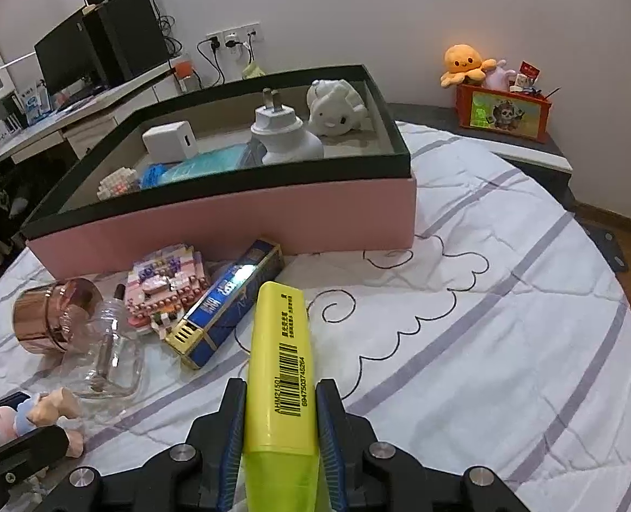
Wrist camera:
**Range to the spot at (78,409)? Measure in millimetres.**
around 119 mm

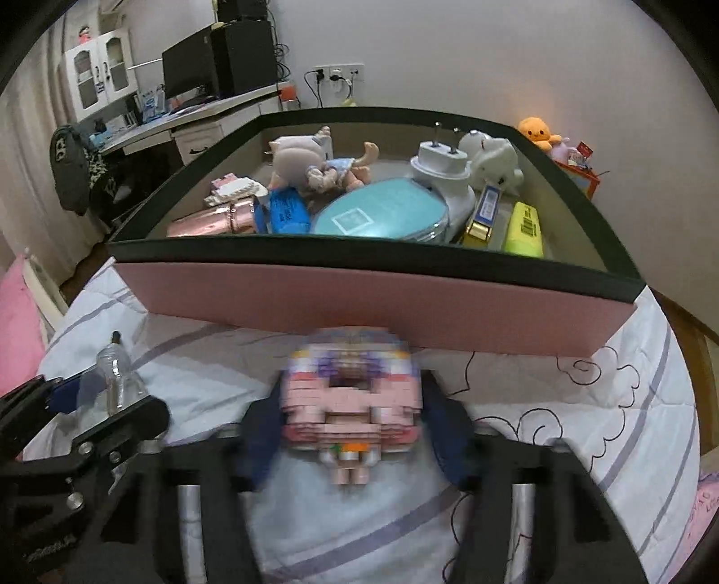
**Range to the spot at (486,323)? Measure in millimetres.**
around 107 mm

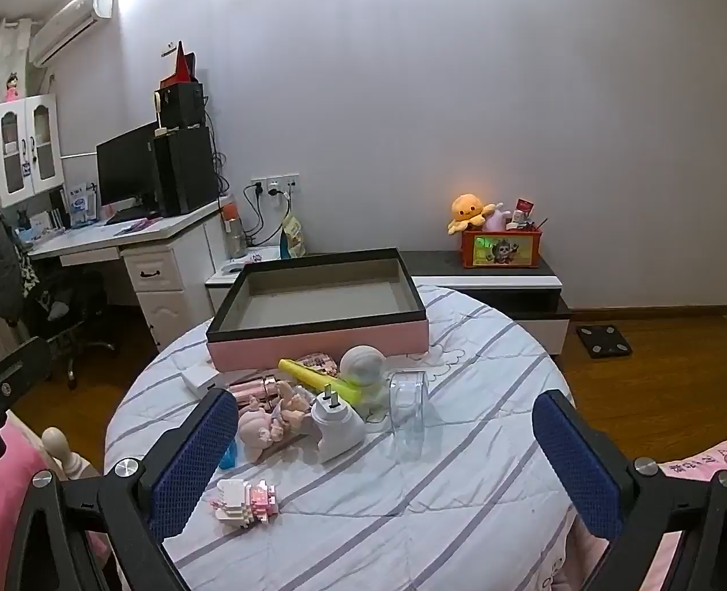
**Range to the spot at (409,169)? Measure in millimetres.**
around 1489 mm

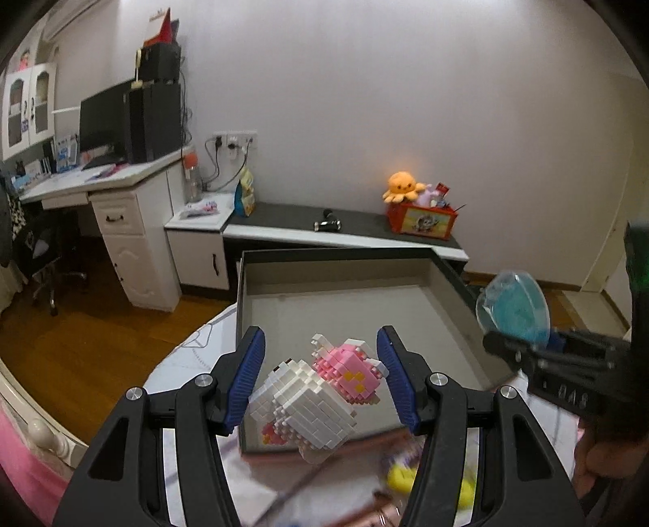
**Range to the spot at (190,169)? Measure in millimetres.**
around 1086 mm

